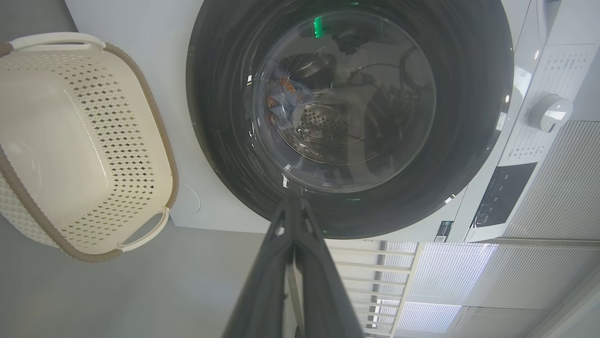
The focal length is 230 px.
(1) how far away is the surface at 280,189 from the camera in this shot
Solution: 42.4 centimetres
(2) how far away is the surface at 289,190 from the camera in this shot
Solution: 42.7 centimetres
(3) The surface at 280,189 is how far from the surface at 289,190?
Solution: 1.7 centimetres
